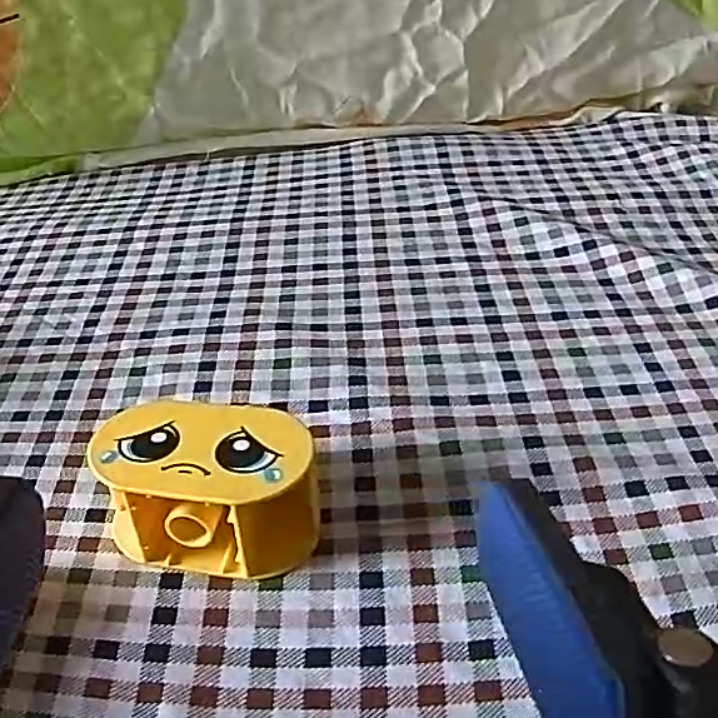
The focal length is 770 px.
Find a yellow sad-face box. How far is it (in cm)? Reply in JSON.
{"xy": [210, 484], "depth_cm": 18.8}
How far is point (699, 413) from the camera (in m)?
0.224
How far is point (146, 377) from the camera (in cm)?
28.2
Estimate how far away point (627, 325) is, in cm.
27.3
